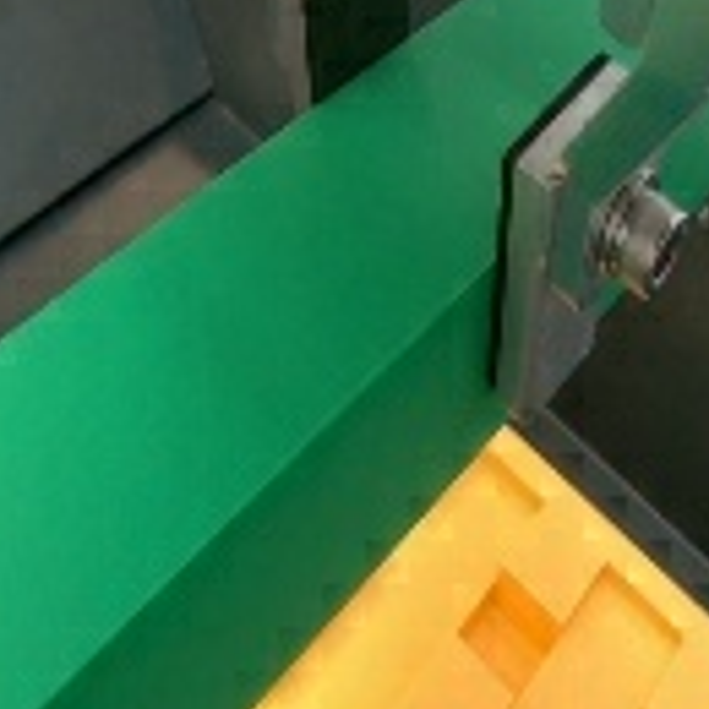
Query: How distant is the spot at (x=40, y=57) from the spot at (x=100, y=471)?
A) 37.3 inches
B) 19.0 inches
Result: B
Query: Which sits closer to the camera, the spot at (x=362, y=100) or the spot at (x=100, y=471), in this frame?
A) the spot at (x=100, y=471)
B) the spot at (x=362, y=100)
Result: A
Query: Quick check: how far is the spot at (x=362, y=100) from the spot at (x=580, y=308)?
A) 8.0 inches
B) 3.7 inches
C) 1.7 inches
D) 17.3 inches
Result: C
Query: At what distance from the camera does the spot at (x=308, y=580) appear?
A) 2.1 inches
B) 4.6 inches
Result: B
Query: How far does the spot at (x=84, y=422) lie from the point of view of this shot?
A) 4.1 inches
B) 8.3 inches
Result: A
